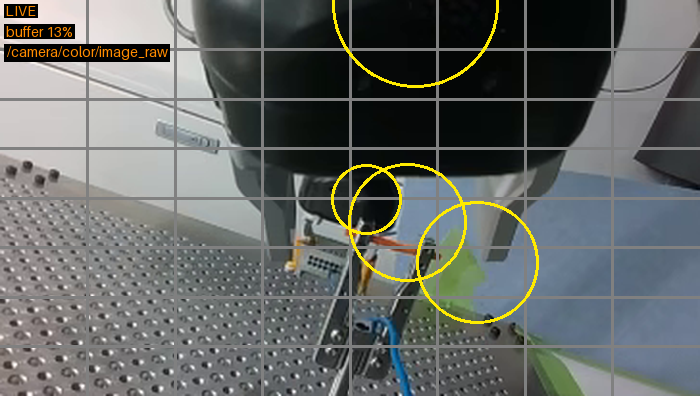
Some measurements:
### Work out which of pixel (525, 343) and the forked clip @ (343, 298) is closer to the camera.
the forked clip @ (343, 298)

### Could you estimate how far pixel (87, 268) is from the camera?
46.3 cm

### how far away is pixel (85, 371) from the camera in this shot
34.2 cm

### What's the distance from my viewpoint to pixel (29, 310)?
38.5 cm

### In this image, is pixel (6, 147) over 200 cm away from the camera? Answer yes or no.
no

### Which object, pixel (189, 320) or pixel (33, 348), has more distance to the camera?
pixel (189, 320)

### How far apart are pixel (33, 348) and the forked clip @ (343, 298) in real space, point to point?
22.9 cm

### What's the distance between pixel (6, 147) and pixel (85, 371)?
92.3 cm

